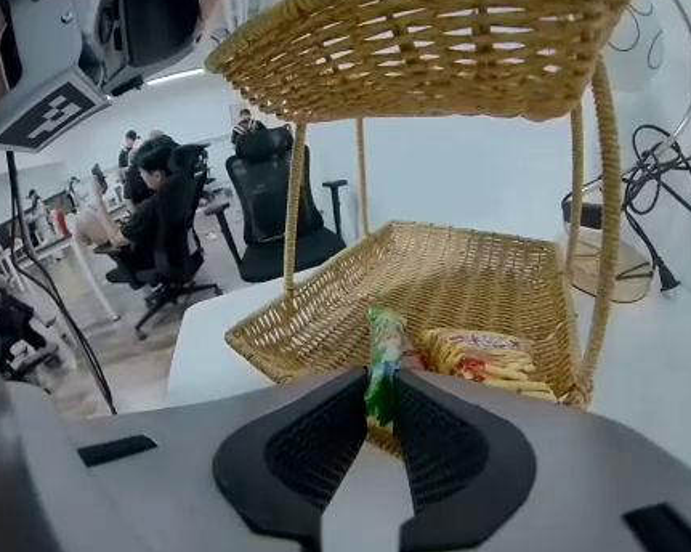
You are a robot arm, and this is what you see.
Give the pixel coordinates of the yellow snack packet.
(x=486, y=355)
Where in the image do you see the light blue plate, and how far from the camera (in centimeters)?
No light blue plate visible.
Camera-to-point at (x=513, y=247) range?
23.5 cm.
